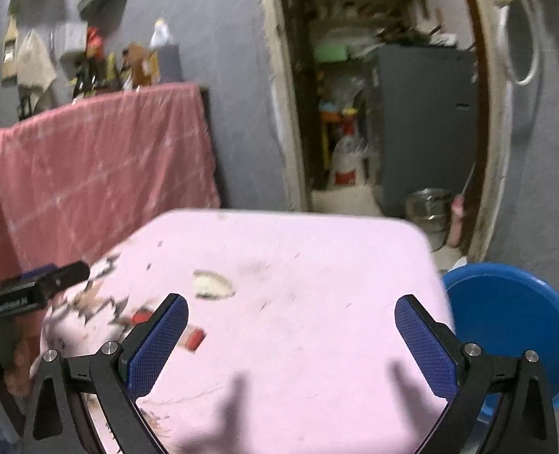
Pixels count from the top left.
Query: From where this photo was taken, how far away is pixel (259, 74) in mm?
Result: 628 mm
Query: Farther one, pixel (223, 206) or pixel (205, 264)?
Result: pixel (223, 206)
Query: How do pixel (436, 219) and pixel (218, 371) compare, which is closer to the camera?
Result: pixel (218, 371)
Query: What's the range from the camera to pixel (394, 227) in mm?
Result: 293 mm
Query: How far do you reckon pixel (223, 206) is from pixel (259, 74) in mm?
Result: 473 mm
Query: How far away does pixel (158, 114) sit from the point where this was shot in mm?
Result: 475 mm
